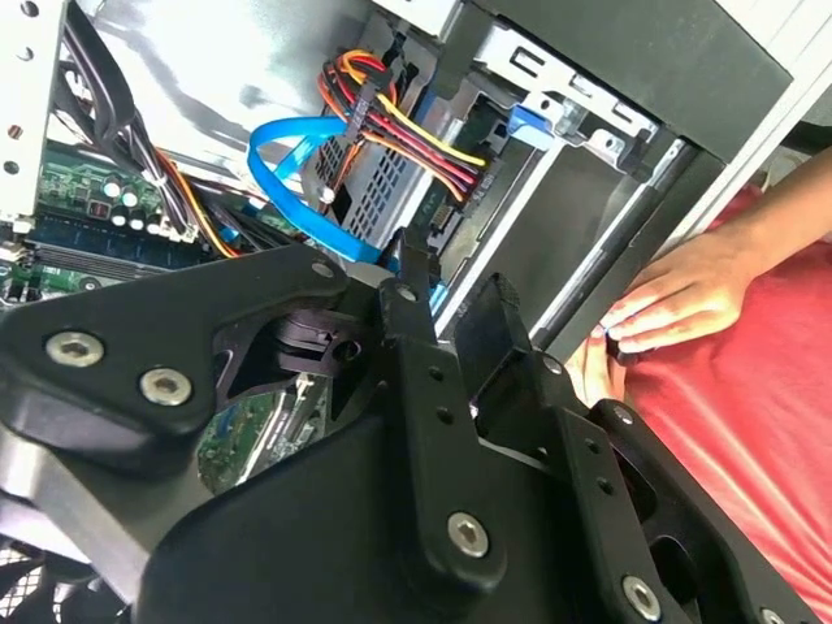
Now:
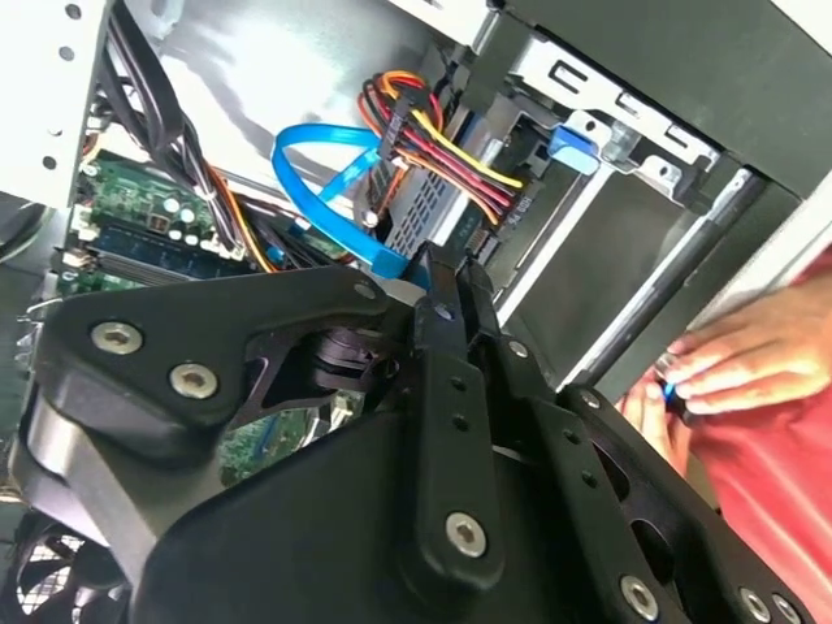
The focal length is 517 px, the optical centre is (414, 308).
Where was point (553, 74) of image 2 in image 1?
[513, 60]
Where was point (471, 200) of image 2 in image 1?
[435, 178]
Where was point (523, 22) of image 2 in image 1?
[486, 11]
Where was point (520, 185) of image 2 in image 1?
[483, 163]
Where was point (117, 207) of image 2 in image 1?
[50, 194]
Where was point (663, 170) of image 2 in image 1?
[609, 142]
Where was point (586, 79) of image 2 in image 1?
[544, 64]
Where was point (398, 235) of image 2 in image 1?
[359, 211]
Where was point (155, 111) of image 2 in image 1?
[107, 100]
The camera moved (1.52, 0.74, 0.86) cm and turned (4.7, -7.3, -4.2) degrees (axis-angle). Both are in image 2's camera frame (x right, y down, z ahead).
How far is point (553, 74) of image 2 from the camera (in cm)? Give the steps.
Same point in image 1: (513, 60)
Lens distortion: small
Without the rotation = (513, 60) rotated by (-4.7, 7.3, 4.2) degrees = (595, 113)
Disparity in x = 595 - 553 = 42 px
Pixels from centre = 595 - 414 = 181 px
Depth = (focal length * move right - pixels from centre * move ahead) / disparity = (517 * 1.52 - 181 * 0.86) / 42 = (785.84 - 155.66) / 42 = 630.18 / 42 = 15.0 cm
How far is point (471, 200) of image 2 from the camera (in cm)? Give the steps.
Same point in image 1: (435, 178)
Lens distortion: small
Without the rotation = (435, 178) rotated by (-4.7, 7.3, 4.2) degrees = (509, 225)
Disparity in x = 509 - 471 = 38 px
Pixels from centre = 509 - 414 = 95 px
Depth = (focal length * move right - pixels from centre * move ahead) / disparity = (517 * 1.52 - 95 * 0.86) / 38 = (785.84 - 81.7) / 38 = 704.14 / 38 = 18.5 cm
